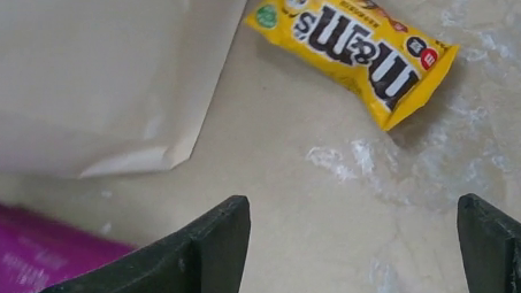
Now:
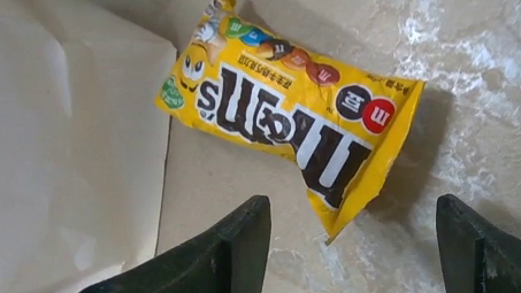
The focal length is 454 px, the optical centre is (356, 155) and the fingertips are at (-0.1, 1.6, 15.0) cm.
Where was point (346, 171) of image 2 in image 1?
[404, 89]
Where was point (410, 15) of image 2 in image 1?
[445, 8]
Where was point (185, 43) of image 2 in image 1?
out of view
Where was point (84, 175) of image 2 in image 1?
[176, 60]
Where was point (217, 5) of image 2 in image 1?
out of view
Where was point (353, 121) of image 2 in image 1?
[415, 57]
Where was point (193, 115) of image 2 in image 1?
[286, 34]
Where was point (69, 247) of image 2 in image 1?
[149, 114]
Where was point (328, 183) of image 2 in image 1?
[391, 94]
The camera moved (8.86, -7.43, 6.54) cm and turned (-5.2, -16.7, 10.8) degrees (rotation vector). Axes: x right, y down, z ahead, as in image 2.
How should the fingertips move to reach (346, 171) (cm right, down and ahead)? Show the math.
Same point in image 1: (404, 89)
Lens distortion: small
Corrected for the turn = (404, 89) rotated by (5.2, 16.7, -10.8) degrees = (529, 18)
Parallax in x = 529 - 346 = 183 px
Pixels from centre = 529 - 356 = 173 px
Depth = (focal length * move right - pixels from centre * move ahead) / parallax = (454 * 8.86 - 173 * 6.54) / 183 = (4022.44 - 1131.42) / 183 = 2891.02 / 183 = 15.8 cm
Right of the camera = (x - centre x) * depth / focal length = (346 - 356) * 15.8 / 454 = -0.3 cm
Down from the camera = (y - centre y) * depth / focal length = (171 - 155) * 15.8 / 454 = 0.6 cm
Offset = (right, down, depth) - fingertips = (-0.3, 0.6, 15.8) - (-0.1, 1.6, 15.0) = (-0.2, -1.0, 0.8) cm
Would closing now pinch that exact spot? maybe
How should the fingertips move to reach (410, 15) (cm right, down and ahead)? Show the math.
Same point in image 1: (445, 8)
Lens distortion: small
Corrected for the turn = (445, 8) rotated by (5.2, 16.7, -10.8) degrees = (562, -87)
Parallax in x = 562 - 410 = 152 px
Pixels from centre = 562 - 356 = 206 px
Depth = (focal length * move right - pixels from centre * move ahead) / parallax = (454 * 8.86 - 206 * 6.54) / 152 = (4022.44 - 1347.24) / 152 = 2675.2 / 152 = 17.6 cm
Right of the camera = (x - centre x) * depth / focal length = (410 - 356) * 17.6 / 454 = 2.1 cm
Down from the camera = (y - centre y) * depth / focal length = (15 - 155) * 17.6 / 454 = -5.4 cm
Offset = (right, down, depth) - fingertips = (2.1, -5.4, 17.6) - (-0.1, 1.6, 15.0) = (2.2, -7.0, 2.6) cm
Would closing now pinch that exact spot? no
